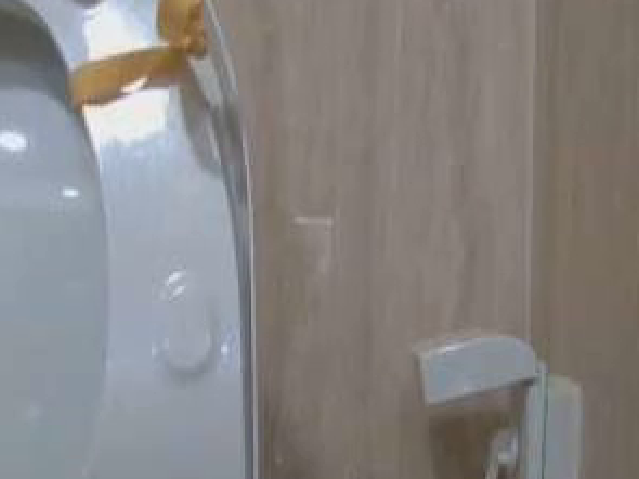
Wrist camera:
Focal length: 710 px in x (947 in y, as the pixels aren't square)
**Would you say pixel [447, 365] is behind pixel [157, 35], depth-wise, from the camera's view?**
yes

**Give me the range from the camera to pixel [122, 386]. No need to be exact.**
40 centimeters

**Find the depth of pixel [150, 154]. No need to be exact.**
46 centimeters

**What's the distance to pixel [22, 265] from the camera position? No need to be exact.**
50 centimeters

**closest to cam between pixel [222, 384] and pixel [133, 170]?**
pixel [222, 384]

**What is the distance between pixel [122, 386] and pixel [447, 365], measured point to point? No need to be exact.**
33 centimeters

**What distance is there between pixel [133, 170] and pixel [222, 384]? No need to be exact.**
13 centimeters

